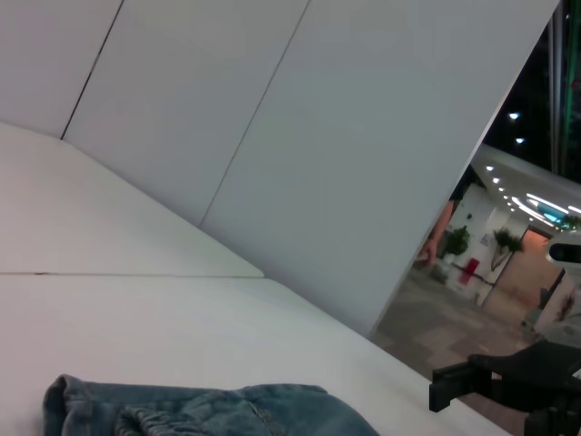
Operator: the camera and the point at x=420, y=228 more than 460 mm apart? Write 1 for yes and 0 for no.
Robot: 1
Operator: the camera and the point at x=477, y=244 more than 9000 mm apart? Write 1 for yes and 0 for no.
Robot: 0
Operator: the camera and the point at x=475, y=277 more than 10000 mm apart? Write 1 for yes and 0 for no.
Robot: 0
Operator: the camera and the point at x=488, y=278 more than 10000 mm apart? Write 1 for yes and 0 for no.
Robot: 0
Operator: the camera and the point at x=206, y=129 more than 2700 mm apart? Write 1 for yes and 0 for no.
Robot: 0
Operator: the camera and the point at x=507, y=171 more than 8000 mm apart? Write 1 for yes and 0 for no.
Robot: 0
